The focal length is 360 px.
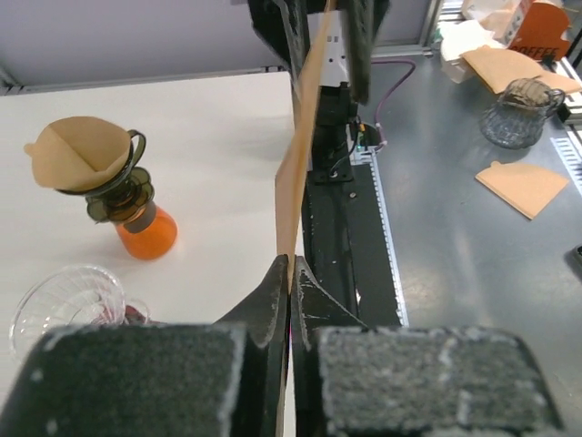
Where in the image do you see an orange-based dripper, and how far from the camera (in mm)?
[136, 214], 489 mm

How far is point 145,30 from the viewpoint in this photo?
2.594 feet

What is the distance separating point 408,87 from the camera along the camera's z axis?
29.82 inches

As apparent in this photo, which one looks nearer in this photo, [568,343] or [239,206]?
[568,343]

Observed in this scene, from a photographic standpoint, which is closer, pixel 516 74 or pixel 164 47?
pixel 516 74

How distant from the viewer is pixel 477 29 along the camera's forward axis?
0.774 meters

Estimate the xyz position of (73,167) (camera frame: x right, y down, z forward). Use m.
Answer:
(-0.272, -0.066, 0.433)

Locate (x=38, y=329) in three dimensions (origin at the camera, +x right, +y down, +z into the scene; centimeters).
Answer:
(-24.6, 10.4, 33.8)

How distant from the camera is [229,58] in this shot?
0.856m

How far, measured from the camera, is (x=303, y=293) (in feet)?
0.333

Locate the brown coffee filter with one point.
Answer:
(305, 137)

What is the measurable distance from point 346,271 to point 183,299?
25.5 cm

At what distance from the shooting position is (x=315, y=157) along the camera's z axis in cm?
65.9

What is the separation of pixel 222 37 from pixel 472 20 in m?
0.575

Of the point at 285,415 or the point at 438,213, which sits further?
the point at 438,213

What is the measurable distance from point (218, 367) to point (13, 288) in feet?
2.327

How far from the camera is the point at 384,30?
0.813 m

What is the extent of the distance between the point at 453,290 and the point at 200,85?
2.191 feet

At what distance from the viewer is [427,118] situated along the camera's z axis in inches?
27.83
